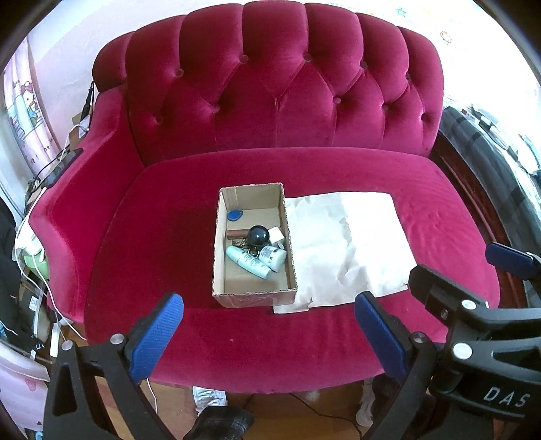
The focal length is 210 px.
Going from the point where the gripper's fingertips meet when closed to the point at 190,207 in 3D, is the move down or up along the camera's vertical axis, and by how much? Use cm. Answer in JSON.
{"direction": "up", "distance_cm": 9.4}

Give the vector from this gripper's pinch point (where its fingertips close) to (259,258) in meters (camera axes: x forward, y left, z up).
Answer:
(0.212, 0.015, -0.004)

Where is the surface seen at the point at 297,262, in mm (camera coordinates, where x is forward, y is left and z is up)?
(364, -50, -49)

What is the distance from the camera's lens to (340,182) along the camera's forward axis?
0.477 m

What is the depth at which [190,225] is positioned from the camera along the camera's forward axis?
0.410 meters

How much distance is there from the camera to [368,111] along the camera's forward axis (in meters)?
0.506

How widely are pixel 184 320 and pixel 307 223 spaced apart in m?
0.292

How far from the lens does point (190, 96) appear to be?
1.518 ft

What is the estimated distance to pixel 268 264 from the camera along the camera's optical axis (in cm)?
33.3

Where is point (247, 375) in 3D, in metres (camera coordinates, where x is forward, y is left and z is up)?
(0.262, 0.032, -0.212)

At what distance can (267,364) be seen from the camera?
10.63 inches

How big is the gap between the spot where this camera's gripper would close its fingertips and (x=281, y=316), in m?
0.205

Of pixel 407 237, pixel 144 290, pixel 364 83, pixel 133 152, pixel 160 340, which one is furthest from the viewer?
pixel 133 152

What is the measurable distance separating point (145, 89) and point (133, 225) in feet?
1.337

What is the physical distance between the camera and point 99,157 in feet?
1.230

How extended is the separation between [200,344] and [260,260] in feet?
0.563

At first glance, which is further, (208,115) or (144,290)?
(208,115)

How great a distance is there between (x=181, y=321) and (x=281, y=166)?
42.2 centimetres

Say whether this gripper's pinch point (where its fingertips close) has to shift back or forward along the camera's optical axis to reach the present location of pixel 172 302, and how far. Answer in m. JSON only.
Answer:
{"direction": "back", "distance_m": 0.031}

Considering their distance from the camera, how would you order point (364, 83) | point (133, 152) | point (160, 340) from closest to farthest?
point (160, 340)
point (364, 83)
point (133, 152)

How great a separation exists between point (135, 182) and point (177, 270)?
1.181ft

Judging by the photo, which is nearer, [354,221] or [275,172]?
[354,221]

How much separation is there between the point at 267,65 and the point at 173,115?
30.5 cm

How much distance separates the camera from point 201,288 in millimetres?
335

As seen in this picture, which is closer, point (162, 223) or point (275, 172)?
point (162, 223)

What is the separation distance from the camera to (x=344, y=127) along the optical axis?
1.792ft

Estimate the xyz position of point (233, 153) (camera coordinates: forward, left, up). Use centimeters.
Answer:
(56.7, 10.3, 23.7)
